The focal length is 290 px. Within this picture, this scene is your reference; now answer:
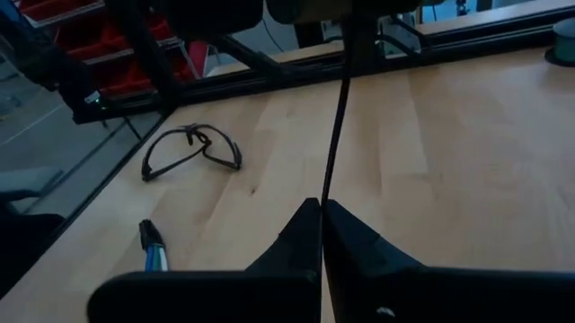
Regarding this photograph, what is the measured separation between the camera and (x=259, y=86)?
0.508 m

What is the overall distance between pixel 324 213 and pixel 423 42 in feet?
1.419

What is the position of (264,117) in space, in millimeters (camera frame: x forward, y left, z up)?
(442, 35, 68)

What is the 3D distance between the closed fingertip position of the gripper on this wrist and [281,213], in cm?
18.0

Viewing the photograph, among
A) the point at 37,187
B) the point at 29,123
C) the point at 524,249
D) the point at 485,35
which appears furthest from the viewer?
the point at 29,123

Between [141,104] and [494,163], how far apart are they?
59.1cm

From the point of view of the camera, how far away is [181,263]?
0.271m

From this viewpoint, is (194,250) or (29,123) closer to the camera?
(194,250)

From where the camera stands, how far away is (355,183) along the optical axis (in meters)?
0.291

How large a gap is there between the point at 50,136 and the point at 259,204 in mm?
3069

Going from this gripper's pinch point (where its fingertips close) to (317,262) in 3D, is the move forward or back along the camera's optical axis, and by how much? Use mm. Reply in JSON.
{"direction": "back", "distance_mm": 47}

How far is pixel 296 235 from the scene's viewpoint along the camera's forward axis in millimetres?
75

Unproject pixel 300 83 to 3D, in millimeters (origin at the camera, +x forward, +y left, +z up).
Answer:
(488, -21, 133)

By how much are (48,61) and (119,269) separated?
491mm

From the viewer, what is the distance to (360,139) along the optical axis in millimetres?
342

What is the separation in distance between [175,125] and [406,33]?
40.3 cm

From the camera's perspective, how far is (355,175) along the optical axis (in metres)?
0.300

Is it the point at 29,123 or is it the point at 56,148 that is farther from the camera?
the point at 29,123

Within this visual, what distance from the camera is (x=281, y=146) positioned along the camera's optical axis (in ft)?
1.220

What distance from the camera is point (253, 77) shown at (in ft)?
1.730

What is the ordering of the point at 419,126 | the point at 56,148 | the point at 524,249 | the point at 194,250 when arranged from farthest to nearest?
the point at 56,148, the point at 419,126, the point at 194,250, the point at 524,249

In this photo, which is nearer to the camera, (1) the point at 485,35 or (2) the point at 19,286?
(2) the point at 19,286

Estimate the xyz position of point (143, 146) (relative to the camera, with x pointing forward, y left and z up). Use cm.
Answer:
(47.6, 23.7, 2.7)

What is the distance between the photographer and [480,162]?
0.266 metres

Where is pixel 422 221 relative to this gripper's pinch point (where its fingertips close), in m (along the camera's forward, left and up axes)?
(0.129, -0.100, -0.029)

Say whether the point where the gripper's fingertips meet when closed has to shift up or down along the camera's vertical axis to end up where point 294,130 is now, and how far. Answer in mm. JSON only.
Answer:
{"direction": "up", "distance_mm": 62}

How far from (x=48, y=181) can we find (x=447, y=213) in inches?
32.38
